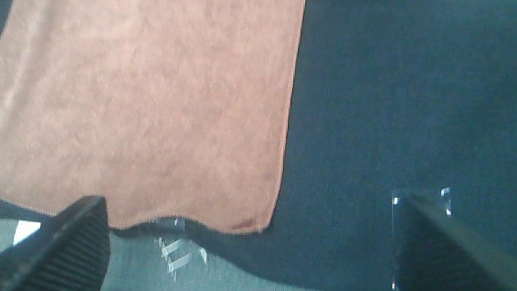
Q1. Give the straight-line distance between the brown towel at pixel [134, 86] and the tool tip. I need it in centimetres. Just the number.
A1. 34.8

